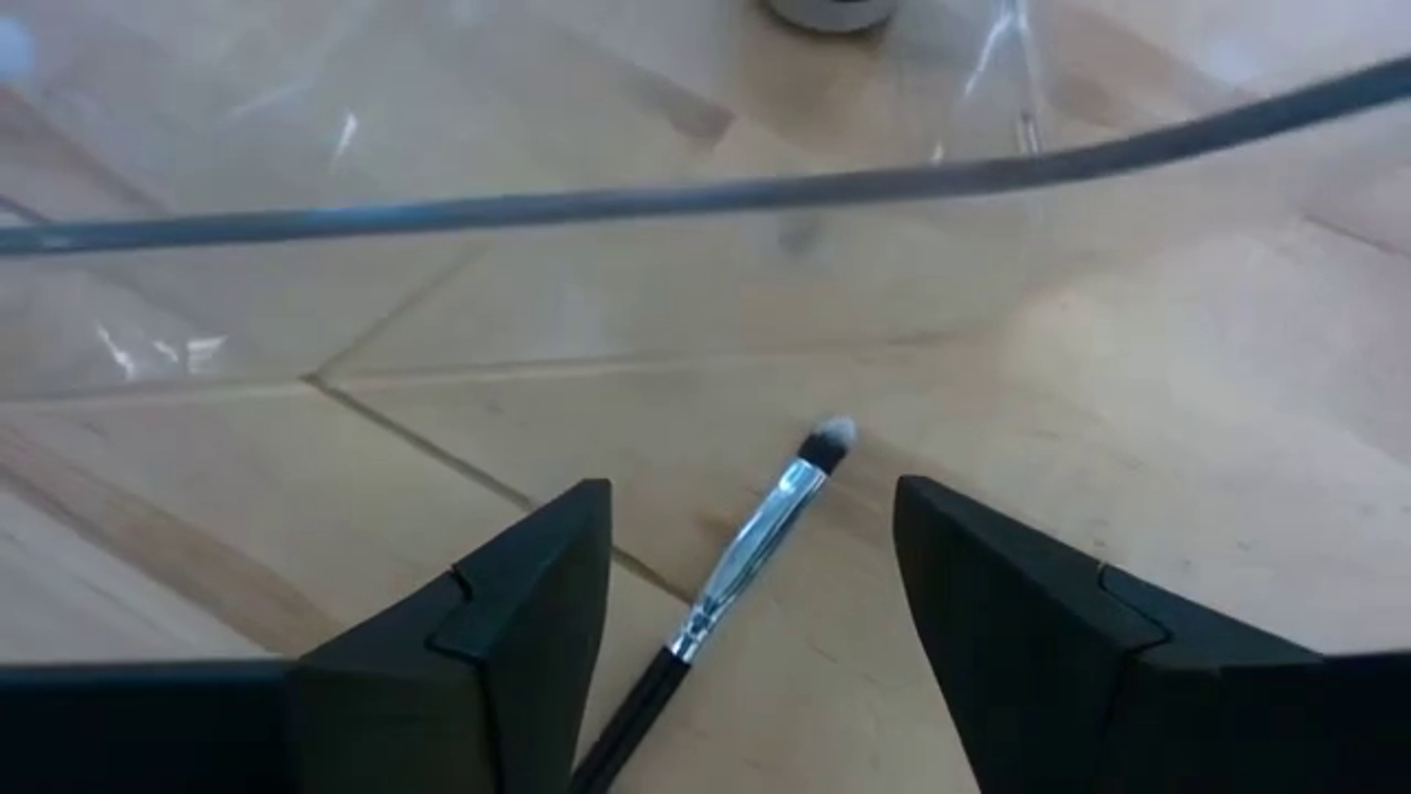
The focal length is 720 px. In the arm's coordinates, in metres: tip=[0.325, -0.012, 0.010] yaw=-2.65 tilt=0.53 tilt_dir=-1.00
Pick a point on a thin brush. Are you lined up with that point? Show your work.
Thin brush: at (750, 550)
Where the gripper would land: (764, 513)
Error right in the image ≈ -0.002 m
Error up in the image ≈ -0.007 m
Image right, in the arm's axes = (cos(yaw), sin(yaw)) = (cos(-2.65), sin(-2.65)) = (-0.882, -0.472)
Image up, in the arm's axes = (-sin(yaw), cos(yaw)) = (0.472, -0.882)
Move = error right × image right + error up × image up = -0.002 × (-0.882, -0.472) + (-0.007) × (0.472, -0.882) = (-0.002, 0.007) m
New position = tip + move = (0.325, -0.012) + (-0.002, 0.007) = (0.323, -0.005) m
Distance to move = √((-0.002)² + 0.007²) = 0.007 m
Lined up (within 0.02 m)? 0.007 < 0.02, so yes
